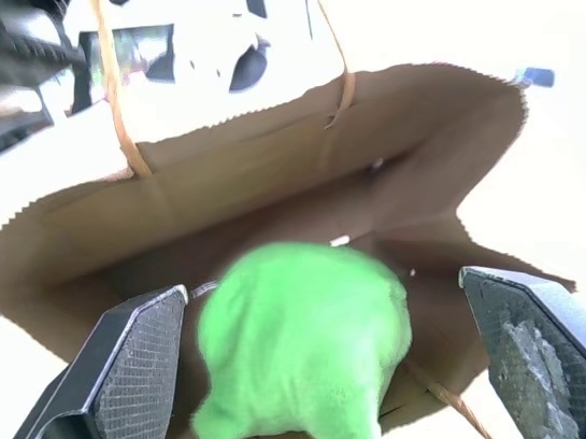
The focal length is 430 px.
sensor-to-toy at pixel x=304, y=342 distance: 15.0 cm
width of the toy at pixel x=304, y=342 in scene: 7.9 cm
